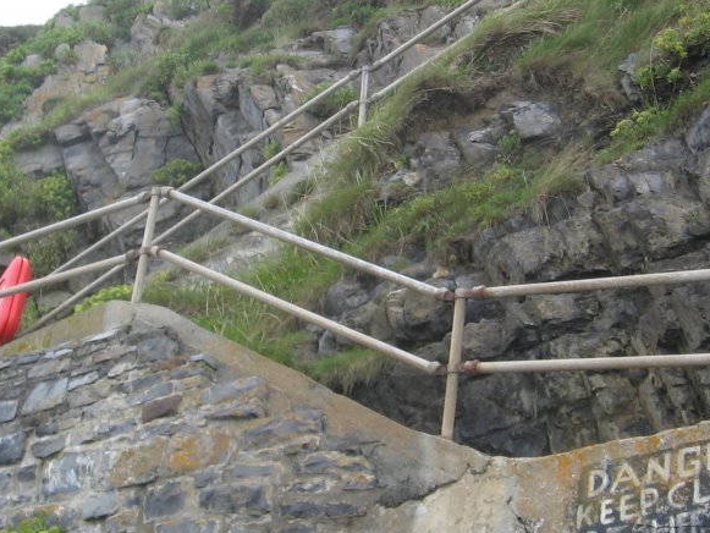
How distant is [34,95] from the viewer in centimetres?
1985

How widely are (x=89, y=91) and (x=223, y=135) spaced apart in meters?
5.02

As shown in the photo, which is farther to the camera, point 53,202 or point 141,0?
point 141,0

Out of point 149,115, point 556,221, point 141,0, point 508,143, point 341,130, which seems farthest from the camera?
point 141,0

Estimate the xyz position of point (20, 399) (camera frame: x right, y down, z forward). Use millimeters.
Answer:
(-1805, 714, 7384)

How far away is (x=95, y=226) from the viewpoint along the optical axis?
13.9 meters

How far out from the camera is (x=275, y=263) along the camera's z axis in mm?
9491

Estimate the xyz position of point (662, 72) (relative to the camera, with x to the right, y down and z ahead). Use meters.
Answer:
(2.10, -1.32, 9.21)

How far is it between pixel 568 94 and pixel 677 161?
6.12ft

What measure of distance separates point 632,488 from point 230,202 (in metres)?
8.27

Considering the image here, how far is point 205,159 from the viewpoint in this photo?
48.9ft

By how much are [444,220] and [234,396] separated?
258 centimetres

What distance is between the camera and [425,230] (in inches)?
348

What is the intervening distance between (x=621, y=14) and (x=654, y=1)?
0.28 m

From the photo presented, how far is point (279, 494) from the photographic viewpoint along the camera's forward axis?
6.20 metres

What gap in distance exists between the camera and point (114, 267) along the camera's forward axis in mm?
8059

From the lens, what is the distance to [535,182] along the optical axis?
864 centimetres

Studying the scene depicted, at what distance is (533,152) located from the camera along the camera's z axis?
30.9 ft

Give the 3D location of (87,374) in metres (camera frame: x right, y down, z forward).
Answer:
(-1.42, 0.57, 7.24)

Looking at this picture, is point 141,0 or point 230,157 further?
point 141,0

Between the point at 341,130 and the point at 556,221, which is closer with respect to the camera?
the point at 556,221

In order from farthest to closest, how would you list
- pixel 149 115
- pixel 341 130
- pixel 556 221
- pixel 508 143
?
1. pixel 149 115
2. pixel 341 130
3. pixel 508 143
4. pixel 556 221

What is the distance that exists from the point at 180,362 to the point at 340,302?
1706mm
